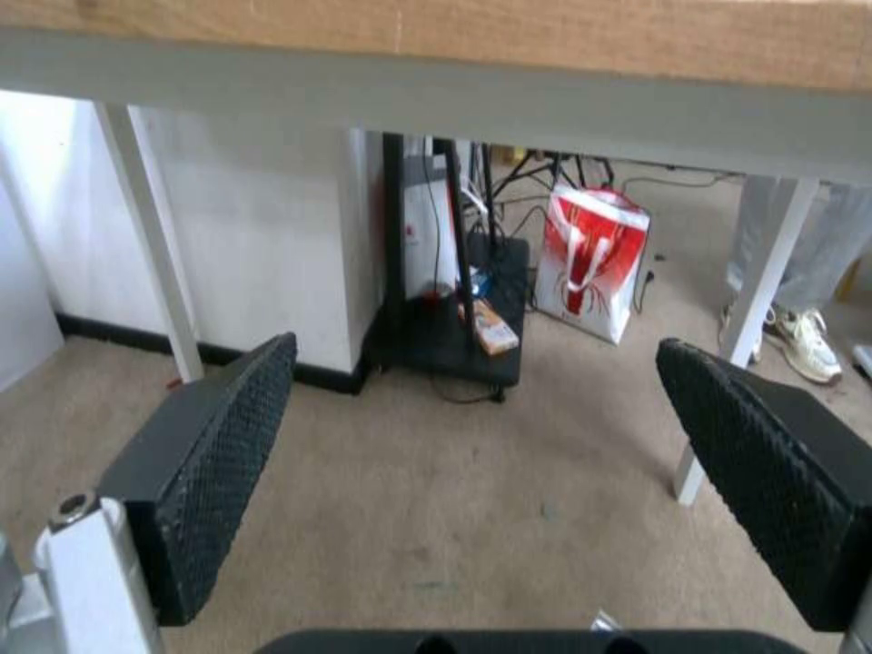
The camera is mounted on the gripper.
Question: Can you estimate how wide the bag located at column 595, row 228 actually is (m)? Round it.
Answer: 0.3 m

